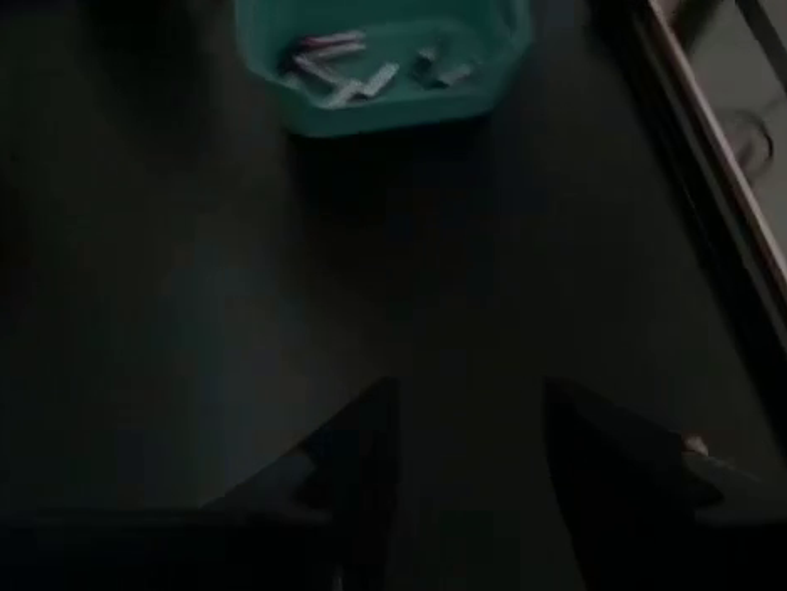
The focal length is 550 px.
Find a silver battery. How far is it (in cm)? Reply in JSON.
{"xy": [381, 78], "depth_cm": 34.6}
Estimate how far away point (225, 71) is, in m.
0.358
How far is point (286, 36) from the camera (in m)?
0.344
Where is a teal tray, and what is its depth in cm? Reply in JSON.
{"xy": [482, 26], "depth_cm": 35.4}
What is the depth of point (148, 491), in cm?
26.4
